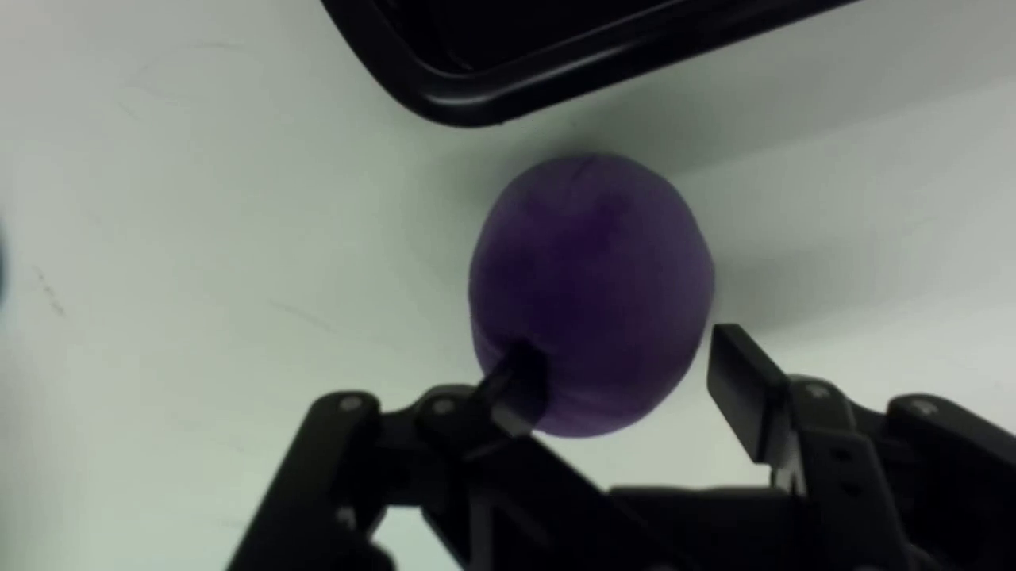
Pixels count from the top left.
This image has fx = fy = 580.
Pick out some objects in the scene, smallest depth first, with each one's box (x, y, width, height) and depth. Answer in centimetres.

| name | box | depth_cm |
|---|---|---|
| purple ball | [469, 155, 245, 282] | 14.4 |
| black plastic tray | [322, 0, 532, 126] | 17.9 |

